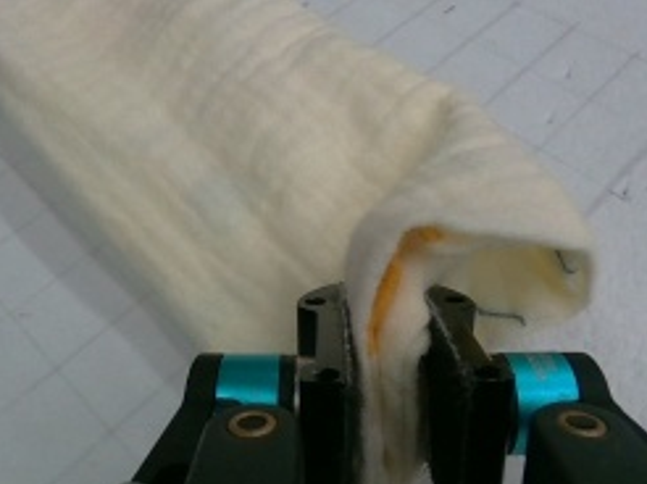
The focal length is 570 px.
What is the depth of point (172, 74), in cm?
14.6
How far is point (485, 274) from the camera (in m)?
0.099
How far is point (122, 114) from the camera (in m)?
0.139
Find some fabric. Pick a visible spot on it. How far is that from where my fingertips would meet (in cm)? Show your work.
Where the fingertips would meet: at (365, 345), depth ≈ 11.2 cm
Fabric: at (280, 169), depth ≈ 11.5 cm
Ahead = object depth - fingertip depth = 11.5 - 11.2 = 0.3 cm
Right of the fingertips ≈ -1.7 cm
Down from the fingertips ≈ -3.5 cm
Distance = √(ahead² + right² + down²) = √(0.3² + (-1.7)² + (-3.5)²) = 3.9 cm
